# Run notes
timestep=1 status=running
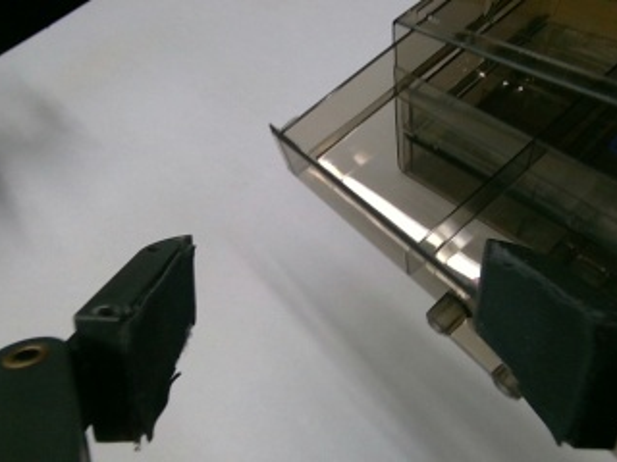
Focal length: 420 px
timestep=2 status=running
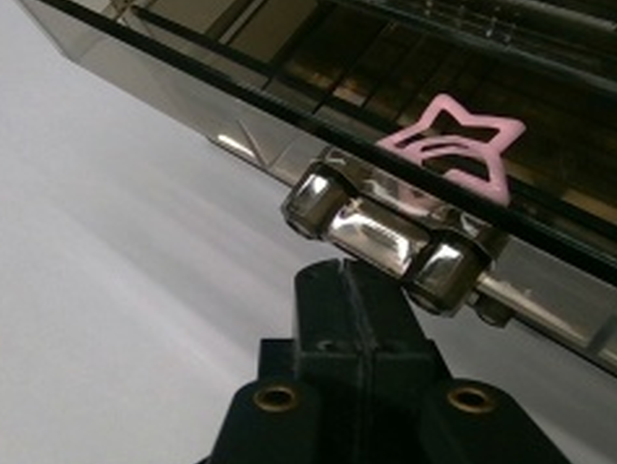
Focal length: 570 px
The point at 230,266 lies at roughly 195 mm from the camera.
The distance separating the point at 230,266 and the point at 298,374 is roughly 123 mm.
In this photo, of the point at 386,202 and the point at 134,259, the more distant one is the point at 134,259.
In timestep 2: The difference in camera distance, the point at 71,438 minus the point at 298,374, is 109 mm.
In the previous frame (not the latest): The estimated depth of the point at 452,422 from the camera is 187 mm.
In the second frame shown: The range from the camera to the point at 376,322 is 80 mm.
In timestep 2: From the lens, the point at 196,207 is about 211 mm away.
